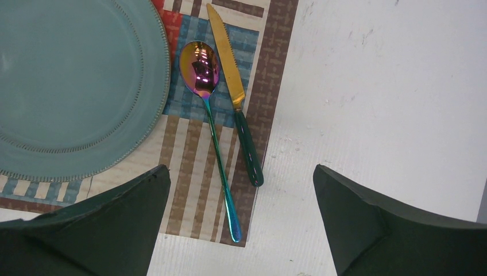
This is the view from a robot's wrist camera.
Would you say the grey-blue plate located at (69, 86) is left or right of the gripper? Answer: Left for the grey-blue plate located at (69, 86).
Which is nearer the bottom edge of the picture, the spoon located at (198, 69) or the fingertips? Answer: The fingertips are closer to the bottom edge than the spoon located at (198, 69).
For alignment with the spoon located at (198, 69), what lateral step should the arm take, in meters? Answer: 0.04 m to the left, approximately.
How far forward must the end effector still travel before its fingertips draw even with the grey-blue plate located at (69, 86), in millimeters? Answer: That'd be 117 mm.
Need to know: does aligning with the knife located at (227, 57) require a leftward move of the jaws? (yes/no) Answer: Yes.
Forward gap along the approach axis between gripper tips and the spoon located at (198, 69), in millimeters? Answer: 125 mm in the pointing direction.
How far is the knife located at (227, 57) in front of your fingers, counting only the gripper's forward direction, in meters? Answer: The knife located at (227, 57): 0.15 m.
